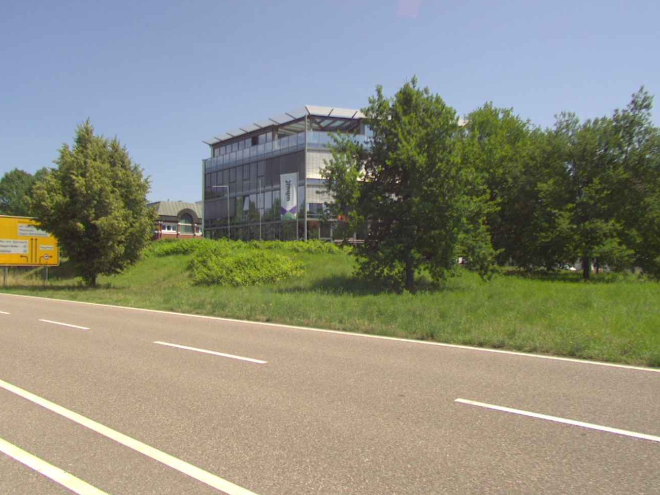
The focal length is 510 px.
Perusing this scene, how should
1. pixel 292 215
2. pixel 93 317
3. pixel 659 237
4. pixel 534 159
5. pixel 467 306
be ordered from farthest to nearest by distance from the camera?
pixel 292 215 → pixel 534 159 → pixel 659 237 → pixel 467 306 → pixel 93 317

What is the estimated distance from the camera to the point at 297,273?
29829mm

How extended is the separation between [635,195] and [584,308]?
2060cm

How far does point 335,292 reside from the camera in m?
23.9

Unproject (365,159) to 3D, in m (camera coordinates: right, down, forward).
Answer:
(1.67, -4.22, 25.39)

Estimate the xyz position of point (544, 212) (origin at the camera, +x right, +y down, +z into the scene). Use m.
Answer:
(12.95, -2.04, 32.43)

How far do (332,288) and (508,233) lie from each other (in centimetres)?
1599

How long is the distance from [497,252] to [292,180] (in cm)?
2498

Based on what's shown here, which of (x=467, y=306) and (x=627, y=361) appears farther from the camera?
(x=467, y=306)

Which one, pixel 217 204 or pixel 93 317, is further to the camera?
pixel 217 204

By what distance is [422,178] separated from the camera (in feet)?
80.9

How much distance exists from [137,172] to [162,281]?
7.88 meters

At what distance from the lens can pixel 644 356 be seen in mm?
7771

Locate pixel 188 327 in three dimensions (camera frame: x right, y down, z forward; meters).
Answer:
(-3.36, 1.84, 11.68)

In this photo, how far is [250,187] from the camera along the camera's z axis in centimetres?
5399

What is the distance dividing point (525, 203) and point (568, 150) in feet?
12.8

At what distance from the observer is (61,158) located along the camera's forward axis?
28483 mm

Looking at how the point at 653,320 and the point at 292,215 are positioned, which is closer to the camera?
the point at 653,320

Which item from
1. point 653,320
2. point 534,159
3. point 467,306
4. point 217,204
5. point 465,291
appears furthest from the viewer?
point 217,204

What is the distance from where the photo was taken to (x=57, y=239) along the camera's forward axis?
28241 millimetres

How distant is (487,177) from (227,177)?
130 ft

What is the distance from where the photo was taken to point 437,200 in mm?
25467

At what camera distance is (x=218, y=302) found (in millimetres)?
17749
